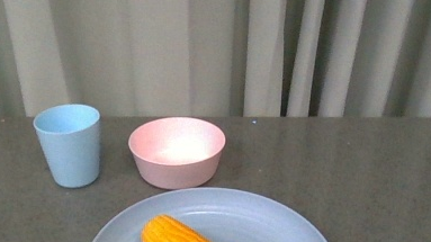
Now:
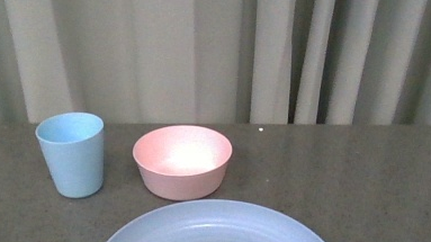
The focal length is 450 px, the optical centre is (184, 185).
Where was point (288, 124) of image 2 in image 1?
[281, 117]
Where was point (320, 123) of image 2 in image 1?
[312, 115]
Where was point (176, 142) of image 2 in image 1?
[170, 133]
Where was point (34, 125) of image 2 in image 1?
[31, 118]
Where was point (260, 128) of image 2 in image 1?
[253, 121]
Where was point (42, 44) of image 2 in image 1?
[39, 39]
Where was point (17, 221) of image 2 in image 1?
[15, 210]
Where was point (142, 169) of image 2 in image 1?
[137, 159]
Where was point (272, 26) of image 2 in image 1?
[264, 20]
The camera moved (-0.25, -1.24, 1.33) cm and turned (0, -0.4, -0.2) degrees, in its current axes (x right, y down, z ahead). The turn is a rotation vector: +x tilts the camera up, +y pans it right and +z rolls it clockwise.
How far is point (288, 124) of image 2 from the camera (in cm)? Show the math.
In image 1: (281, 117)
Lens distortion: small
Corrected for the turn = (281, 117) rotated by (0, 0.4, 0.2) degrees = (285, 117)
Parallax in y = 117 - 124 = -7 px, too small to triangulate
Estimated depth ≈ 69.8 cm
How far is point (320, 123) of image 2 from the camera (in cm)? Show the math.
In image 1: (312, 115)
Lens distortion: small
Corrected for the turn = (312, 115) rotated by (0, 0.4, 0.2) degrees = (316, 115)
Parallax in y = 115 - 123 = -8 px, too small to triangulate
Estimated depth ≈ 70.5 cm
